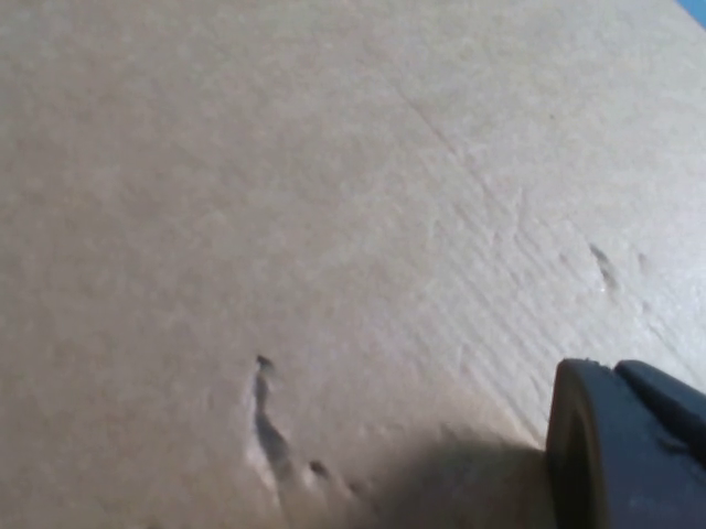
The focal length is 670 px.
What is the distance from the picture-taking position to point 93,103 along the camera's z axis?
102mm

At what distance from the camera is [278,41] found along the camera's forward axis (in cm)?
12.6

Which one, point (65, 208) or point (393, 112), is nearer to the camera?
point (65, 208)

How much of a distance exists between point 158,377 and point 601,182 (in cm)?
10.2

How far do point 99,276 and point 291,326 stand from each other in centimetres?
2.6

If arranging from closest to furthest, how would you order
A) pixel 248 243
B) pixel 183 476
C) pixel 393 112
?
pixel 183 476 → pixel 248 243 → pixel 393 112

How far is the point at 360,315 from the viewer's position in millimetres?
101

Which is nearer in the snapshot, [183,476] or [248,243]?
[183,476]

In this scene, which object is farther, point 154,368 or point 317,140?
point 317,140

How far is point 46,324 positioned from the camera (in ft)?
0.27

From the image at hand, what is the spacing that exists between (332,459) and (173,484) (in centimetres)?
2.0

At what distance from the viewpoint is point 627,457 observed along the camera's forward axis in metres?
0.07

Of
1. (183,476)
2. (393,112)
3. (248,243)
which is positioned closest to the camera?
(183,476)

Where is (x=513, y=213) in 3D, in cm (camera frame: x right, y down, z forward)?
(3.0, -1.1, 12.7)

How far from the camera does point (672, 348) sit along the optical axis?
125 mm

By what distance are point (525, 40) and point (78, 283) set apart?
0.12 m

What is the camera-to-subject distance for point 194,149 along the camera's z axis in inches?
4.12

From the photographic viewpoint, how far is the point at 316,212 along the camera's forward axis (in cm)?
10.8

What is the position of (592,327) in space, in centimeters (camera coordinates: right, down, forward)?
(4.2, 1.0, 11.9)

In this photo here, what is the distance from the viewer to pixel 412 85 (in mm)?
135

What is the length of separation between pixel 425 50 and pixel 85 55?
0.07 m

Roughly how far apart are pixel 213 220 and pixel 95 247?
1.7cm

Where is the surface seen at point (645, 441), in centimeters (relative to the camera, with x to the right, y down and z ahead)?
(3.4, 2.0, 7.9)
